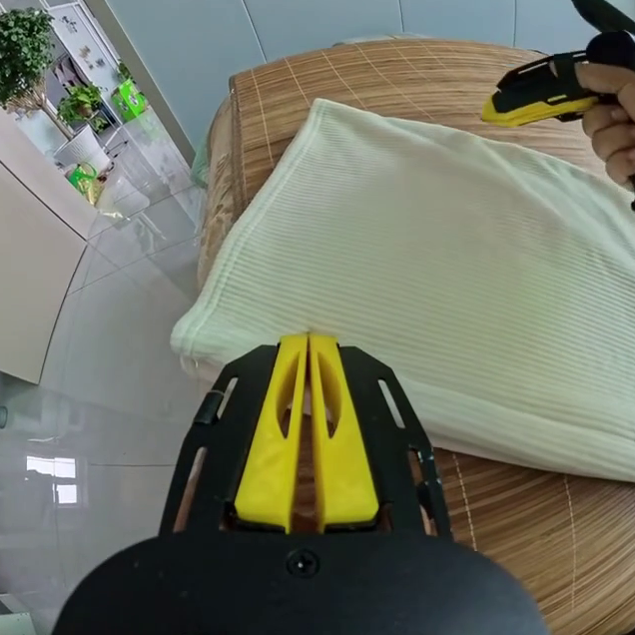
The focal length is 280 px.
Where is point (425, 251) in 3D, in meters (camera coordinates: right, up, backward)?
(0.097, 0.060, -0.239)

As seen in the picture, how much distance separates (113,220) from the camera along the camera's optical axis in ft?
5.73

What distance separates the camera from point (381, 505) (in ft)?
0.19

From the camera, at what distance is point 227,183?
37.6cm

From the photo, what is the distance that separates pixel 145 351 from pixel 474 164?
4.418 feet

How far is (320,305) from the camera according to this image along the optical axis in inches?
9.04

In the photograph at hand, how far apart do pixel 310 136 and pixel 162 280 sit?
127.3 cm

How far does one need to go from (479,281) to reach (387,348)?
104 millimetres

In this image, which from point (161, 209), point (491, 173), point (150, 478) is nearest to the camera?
point (491, 173)

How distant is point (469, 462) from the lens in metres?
0.17

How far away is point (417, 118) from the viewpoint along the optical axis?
0.37 m

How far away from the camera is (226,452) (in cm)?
6.9

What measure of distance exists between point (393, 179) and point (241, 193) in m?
0.19

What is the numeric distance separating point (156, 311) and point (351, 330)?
4.295 feet

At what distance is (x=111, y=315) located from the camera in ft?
4.24

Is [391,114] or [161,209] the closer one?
[391,114]

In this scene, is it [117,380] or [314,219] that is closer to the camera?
[314,219]

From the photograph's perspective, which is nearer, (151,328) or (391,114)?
(391,114)

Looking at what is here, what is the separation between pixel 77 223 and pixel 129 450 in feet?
5.83

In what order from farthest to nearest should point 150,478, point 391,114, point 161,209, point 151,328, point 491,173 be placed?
1. point 161,209
2. point 151,328
3. point 150,478
4. point 391,114
5. point 491,173

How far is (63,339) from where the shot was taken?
129.1 centimetres

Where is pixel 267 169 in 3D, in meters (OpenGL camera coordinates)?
(-0.066, 0.200, -0.349)

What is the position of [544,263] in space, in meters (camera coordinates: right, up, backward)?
(0.213, 0.055, -0.213)
